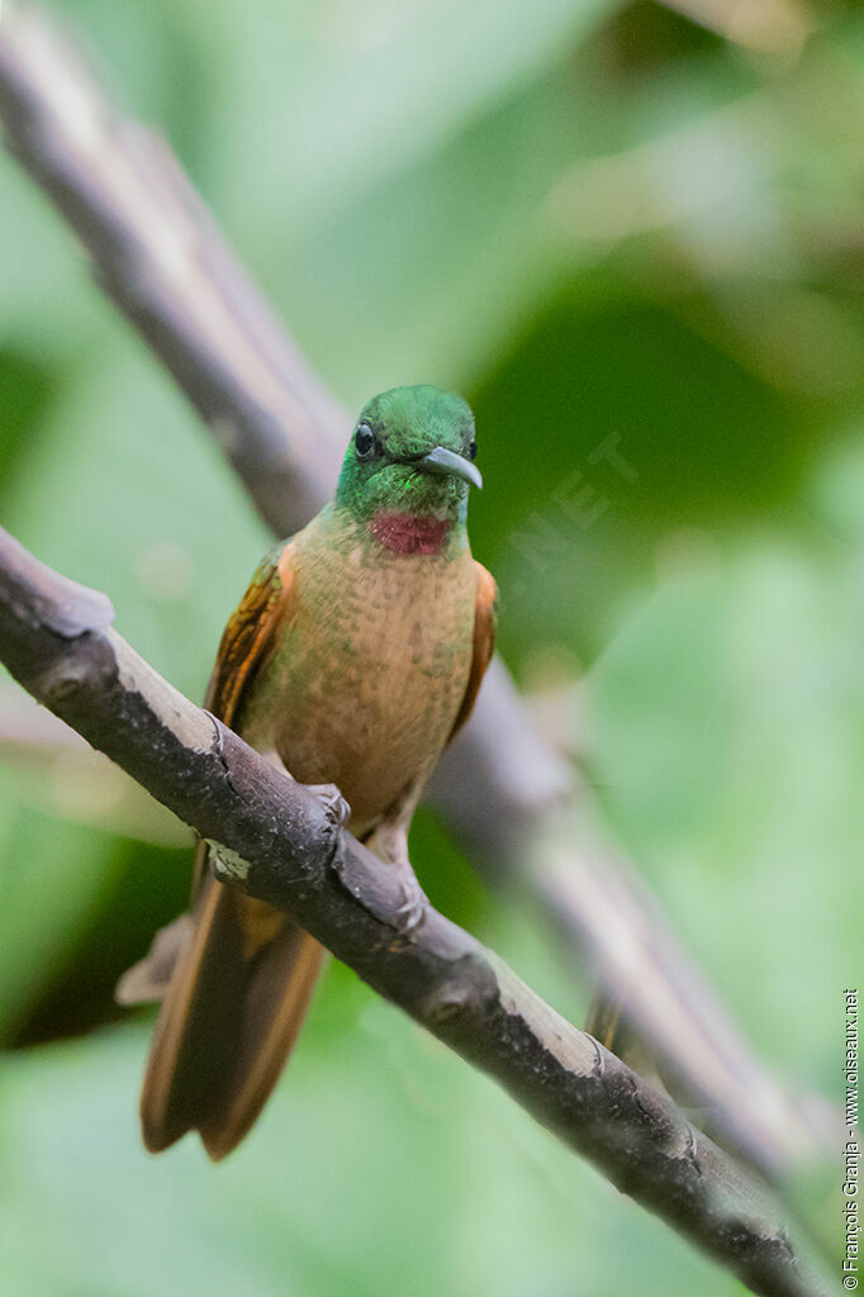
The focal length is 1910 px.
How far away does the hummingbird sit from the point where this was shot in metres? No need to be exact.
~0.23 m.
